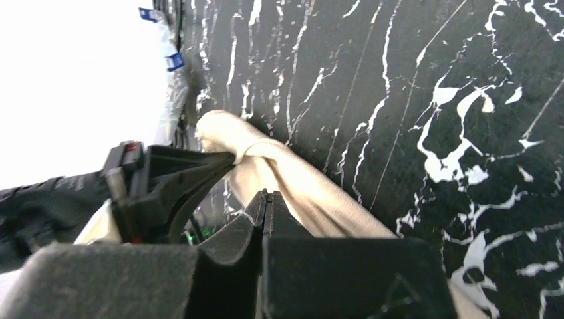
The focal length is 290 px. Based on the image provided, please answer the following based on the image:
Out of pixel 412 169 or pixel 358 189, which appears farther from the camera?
pixel 358 189

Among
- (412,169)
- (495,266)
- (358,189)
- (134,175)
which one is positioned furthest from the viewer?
(134,175)

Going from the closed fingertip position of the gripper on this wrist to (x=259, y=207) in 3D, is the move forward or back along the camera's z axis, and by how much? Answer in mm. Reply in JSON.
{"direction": "back", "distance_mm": 35}

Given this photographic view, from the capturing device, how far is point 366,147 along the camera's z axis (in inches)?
6.06

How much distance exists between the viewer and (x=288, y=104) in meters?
0.212

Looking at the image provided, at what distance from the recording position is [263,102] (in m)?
0.242

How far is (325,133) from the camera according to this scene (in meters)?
0.181

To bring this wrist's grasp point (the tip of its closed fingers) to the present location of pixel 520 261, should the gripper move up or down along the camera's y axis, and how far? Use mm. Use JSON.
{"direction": "down", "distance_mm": 17}

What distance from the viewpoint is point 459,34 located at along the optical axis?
107 mm

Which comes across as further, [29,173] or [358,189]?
[29,173]

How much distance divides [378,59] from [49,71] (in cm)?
59.5

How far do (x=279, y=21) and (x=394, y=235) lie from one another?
16.3 centimetres

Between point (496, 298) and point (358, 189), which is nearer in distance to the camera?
point (496, 298)

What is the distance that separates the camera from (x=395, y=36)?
0.131 meters

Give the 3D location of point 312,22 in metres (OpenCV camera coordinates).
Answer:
(0.018, -0.087, 0.177)

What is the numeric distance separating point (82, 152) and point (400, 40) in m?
0.673

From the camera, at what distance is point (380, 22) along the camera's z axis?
0.136 m

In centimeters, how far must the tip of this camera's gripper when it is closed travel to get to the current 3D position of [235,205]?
18.6

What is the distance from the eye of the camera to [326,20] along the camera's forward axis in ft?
0.547

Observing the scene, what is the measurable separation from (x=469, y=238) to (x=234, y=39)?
0.819 feet

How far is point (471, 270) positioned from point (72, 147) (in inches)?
27.58

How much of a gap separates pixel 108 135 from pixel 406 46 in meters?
0.647

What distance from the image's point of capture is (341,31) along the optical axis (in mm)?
158

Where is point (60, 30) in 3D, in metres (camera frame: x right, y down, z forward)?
(-0.375, -0.223, 0.480)

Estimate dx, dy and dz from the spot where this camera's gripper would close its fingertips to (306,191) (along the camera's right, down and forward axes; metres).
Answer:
(0.023, 0.000, 0.027)

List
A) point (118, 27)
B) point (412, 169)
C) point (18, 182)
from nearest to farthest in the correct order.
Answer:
point (412, 169) < point (118, 27) < point (18, 182)

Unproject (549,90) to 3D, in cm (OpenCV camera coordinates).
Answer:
(8.3, -2.2, 8.8)
